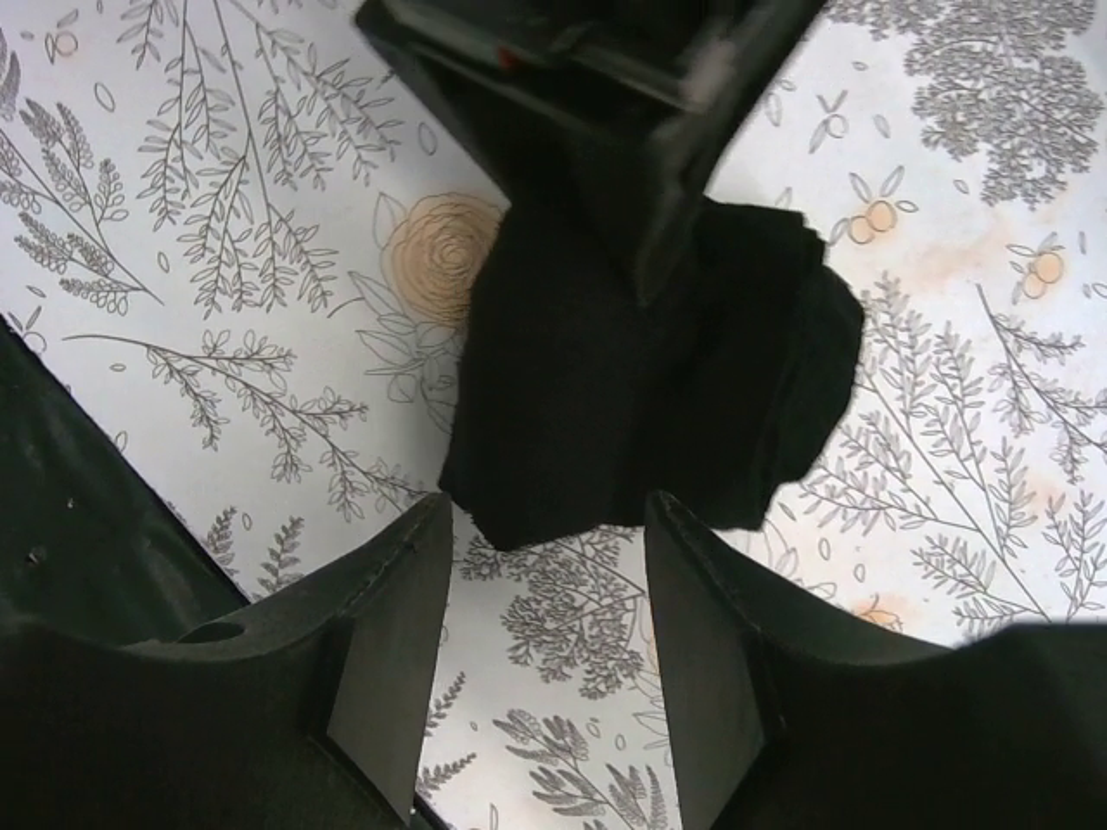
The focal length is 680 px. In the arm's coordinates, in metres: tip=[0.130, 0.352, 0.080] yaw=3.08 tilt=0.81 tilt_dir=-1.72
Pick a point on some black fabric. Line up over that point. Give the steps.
Black fabric: at (710, 396)
Spot straight below the gripper: (541, 491)
Gap right in the picture ~ 0.046 m
Gap up in the picture ~ 0.024 m
Picture right, in the arm's axes = (cos(yaw), sin(yaw)) = (cos(3.08), sin(3.08)) = (-0.998, 0.062)
Picture up, in the arm's axes = (-sin(yaw), cos(yaw)) = (-0.062, -0.998)
Move = gap right * picture right + gap up * picture up = 0.046 * (-0.998, 0.062) + 0.024 * (-0.062, -0.998) = (-0.047, -0.021) m
Goal = tip + move = (0.130, 0.352) + (-0.047, -0.021) = (0.083, 0.331) m
Length of the move = sqrt((-0.047)**2 + (-0.021)**2) = 0.051 m
Lined up before moving (within 0.02 m)? 0.051 >= 0.02, so no
